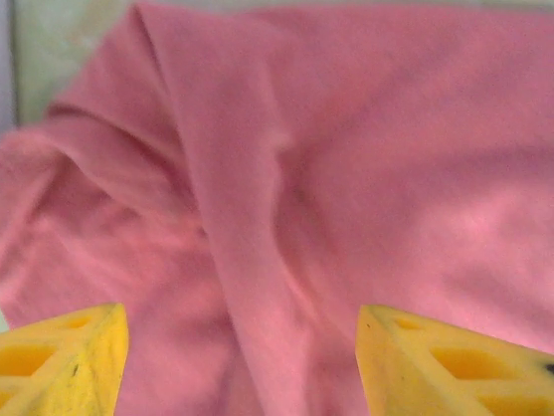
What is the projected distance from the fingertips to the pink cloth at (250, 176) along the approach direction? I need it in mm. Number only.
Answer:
81
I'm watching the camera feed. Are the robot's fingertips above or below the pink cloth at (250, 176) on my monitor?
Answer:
below
